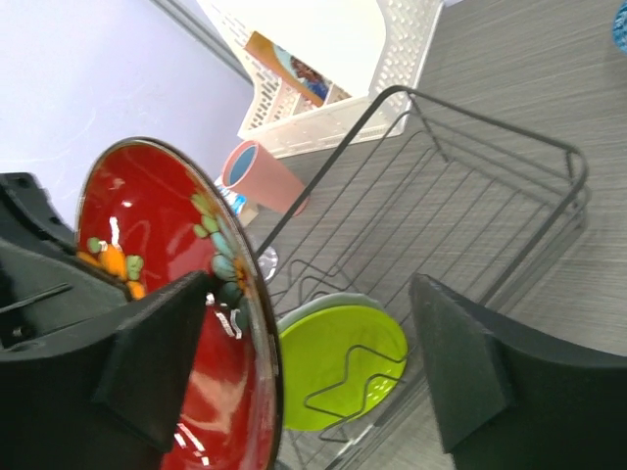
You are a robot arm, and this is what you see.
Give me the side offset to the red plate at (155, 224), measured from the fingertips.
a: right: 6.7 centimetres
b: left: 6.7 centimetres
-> b
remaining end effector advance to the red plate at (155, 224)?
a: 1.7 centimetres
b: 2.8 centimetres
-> b
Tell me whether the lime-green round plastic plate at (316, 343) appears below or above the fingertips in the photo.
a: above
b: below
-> b
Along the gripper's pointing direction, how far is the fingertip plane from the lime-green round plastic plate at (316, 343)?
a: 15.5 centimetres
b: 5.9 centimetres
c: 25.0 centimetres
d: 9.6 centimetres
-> b
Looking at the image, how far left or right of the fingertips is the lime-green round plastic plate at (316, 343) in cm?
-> right: 0.4 centimetres
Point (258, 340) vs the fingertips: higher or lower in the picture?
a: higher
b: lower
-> b
